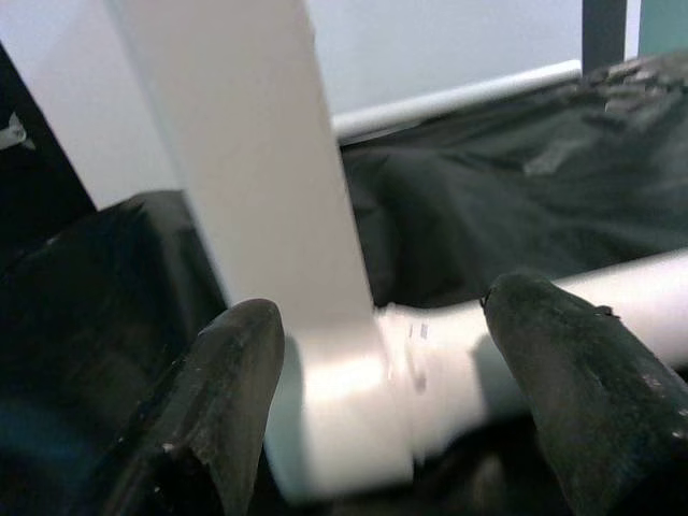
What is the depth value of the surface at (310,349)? Approx. 122 millimetres.
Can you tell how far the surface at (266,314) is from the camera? Approx. 94 millimetres.
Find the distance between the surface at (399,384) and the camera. Approx. 118 millimetres.
